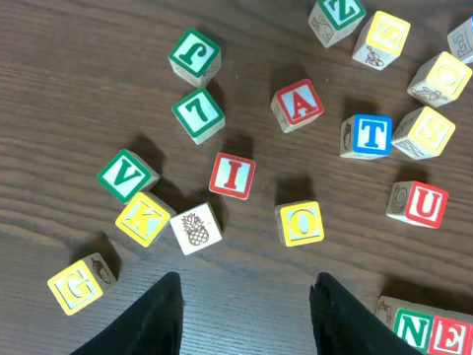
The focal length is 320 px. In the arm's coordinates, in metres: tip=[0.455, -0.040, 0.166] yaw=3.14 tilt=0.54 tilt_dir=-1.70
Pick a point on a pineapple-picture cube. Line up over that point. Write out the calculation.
Pineapple-picture cube: at (195, 225)
Going straight down, the gripper lands at: (227, 235)
Error right in the picture ≈ -0.024 m
Error up in the picture ≈ 0.010 m
Picture right, in the arm's axes = (cos(yaw), sin(yaw)) = (cos(3.14), sin(3.14)) = (-1.000, 0.002)
Picture up, in the arm's axes = (-sin(yaw), cos(yaw)) = (-0.002, -1.000)
Move = error right × picture right + error up × picture up = -0.024 × (-1.000, 0.002) + 0.010 × (-0.002, -1.000) = (0.024, -0.010) m
Goal = tip + move = (0.455, -0.040) + (0.024, -0.010) = (0.479, -0.050) m
Distance to move = √(0.024² + (-0.010)²) = 0.026 m
Lined up to begin with (within 0.02 m)? 0.026 ≥ 0.02, so no
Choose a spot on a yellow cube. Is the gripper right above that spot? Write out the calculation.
Yellow cube: at (440, 80)
Going straight down, the gripper lands at: (227, 235)
Error right in the picture ≈ 0.167 m
Error up in the picture ≈ 0.125 m
Picture right, in the arm's axes = (cos(yaw), sin(yaw)) = (cos(3.14), sin(3.14)) = (-1.000, 0.002)
Picture up, in the arm's axes = (-sin(yaw), cos(yaw)) = (-0.002, -1.000)
Move = error right × picture right + error up × picture up = 0.167 × (-1.000, 0.002) + 0.125 × (-0.002, -1.000) = (-0.167, -0.125) m
Goal = tip + move = (0.455, -0.040) + (-0.167, -0.125) = (0.288, -0.165) m
Distance to move = √((-0.167)² + (-0.125)²) = 0.209 m
Lined up (within 0.02 m)? 0.209 ≥ 0.02, so no
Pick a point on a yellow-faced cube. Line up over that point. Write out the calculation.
Yellow-faced cube: at (300, 225)
Going straight down, the gripper lands at: (227, 235)
Error right in the picture ≈ 0.053 m
Error up in the picture ≈ 0.011 m
Picture right, in the arm's axes = (cos(yaw), sin(yaw)) = (cos(3.14), sin(3.14)) = (-1.000, 0.002)
Picture up, in the arm's axes = (-sin(yaw), cos(yaw)) = (-0.002, -1.000)
Move = error right × picture right + error up × picture up = 0.053 × (-1.000, 0.002) + 0.011 × (-0.002, -1.000) = (-0.053, -0.011) m
Goal = tip + move = (0.455, -0.040) + (-0.053, -0.011) = (0.402, -0.051) m
Distance to move = √((-0.053)² + (-0.011)²) = 0.054 m
Lined up to begin with (within 0.02 m)? 0.054 ≥ 0.02, so no
